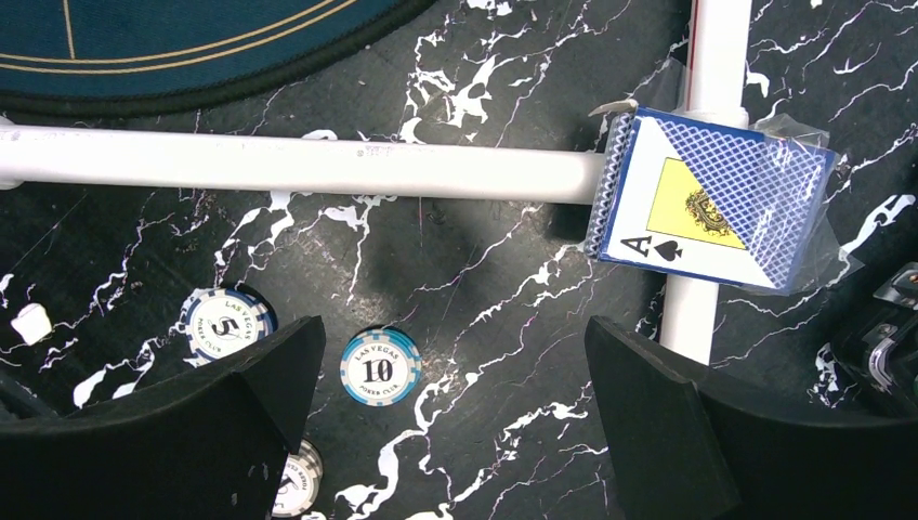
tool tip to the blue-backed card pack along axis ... 0.07 meters
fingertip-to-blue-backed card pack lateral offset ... 0.11 meters right
